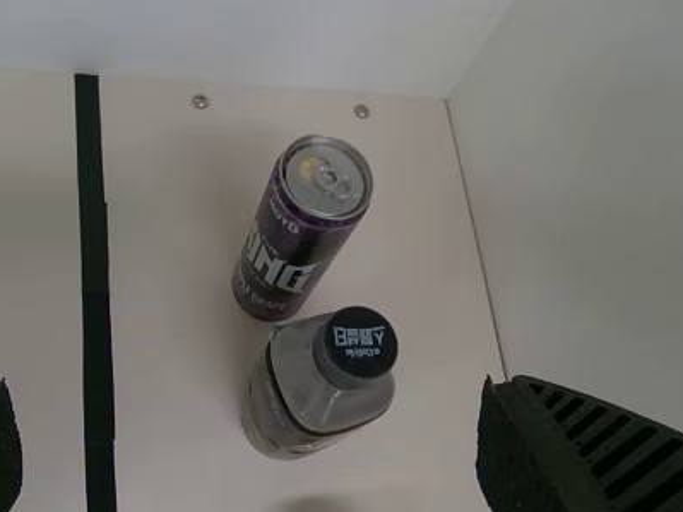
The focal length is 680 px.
- true width of the purple can at (317, 194): 5 centimeters
- the black cap at (355, 343) span across: 4 centimeters
